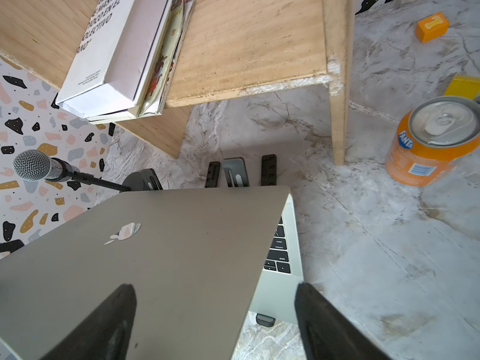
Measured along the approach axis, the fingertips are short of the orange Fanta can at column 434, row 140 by 13.9 centimetres.
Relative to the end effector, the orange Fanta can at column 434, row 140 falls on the right.
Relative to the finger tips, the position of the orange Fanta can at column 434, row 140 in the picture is higher.
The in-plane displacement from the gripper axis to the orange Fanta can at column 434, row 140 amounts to 22.0 centimetres to the right and 2.9 centimetres up.
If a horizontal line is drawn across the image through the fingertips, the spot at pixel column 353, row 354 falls below it.
